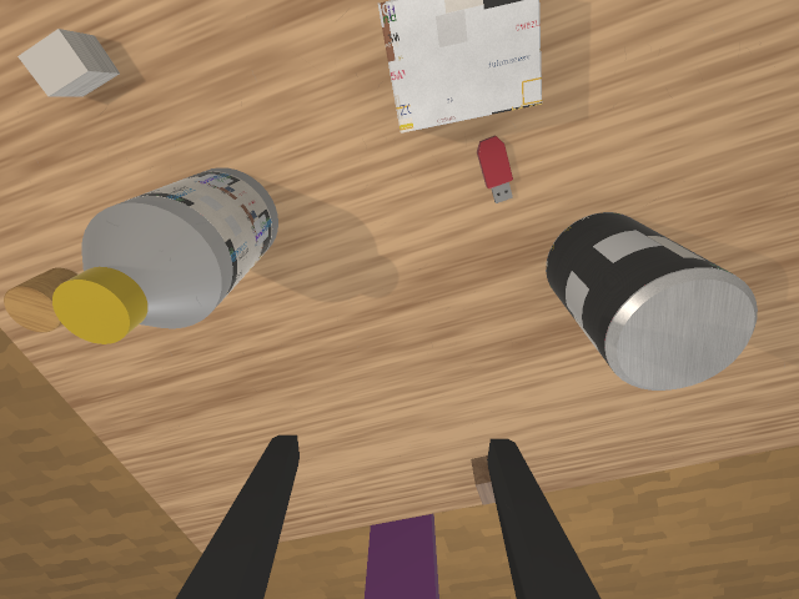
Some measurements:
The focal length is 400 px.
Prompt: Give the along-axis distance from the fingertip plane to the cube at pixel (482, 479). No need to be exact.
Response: Projected onto the approach axis, the distance from the fingertips to the cube at pixel (482, 479) comes to 0.21 metres.

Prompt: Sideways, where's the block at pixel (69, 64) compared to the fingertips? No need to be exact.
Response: Measured sideways from the fingers, the position of the block at pixel (69, 64) is 0.18 metres to the left.

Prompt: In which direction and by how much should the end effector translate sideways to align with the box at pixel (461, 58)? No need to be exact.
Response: The lateral offset of the box at pixel (461, 58) from the gripper fingertips is 0.03 metres to the right.

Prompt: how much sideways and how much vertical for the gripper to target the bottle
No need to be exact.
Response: Lining the jaws up with the bottle requires a translation of 0.10 metres to the left and 0.00 metres up.

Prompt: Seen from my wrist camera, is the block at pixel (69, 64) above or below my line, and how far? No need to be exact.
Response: In the end effector frame, the vertical misalignment between the approach axis and the block at pixel (69, 64) is 0.09 metres up.

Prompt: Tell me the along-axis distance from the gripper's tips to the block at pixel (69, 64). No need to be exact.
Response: Moving straight along its axis, the tool tip reaches the level of the block at pixel (69, 64) after 0.20 metres.

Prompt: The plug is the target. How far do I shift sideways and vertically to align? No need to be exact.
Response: Lining up the fingers on the plug means moving them 0.06 metres to the right and 0.03 metres up.

